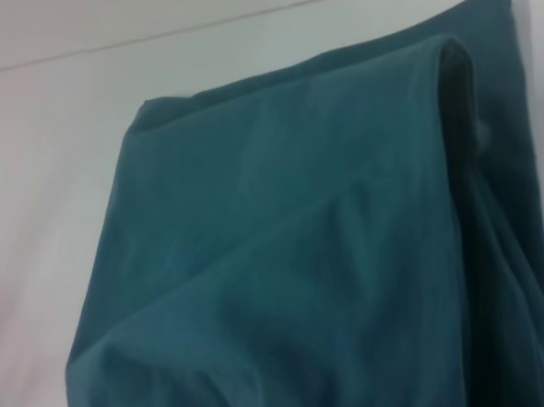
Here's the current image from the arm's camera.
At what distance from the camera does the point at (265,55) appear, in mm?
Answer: 385 millimetres
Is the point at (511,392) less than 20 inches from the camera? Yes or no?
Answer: yes
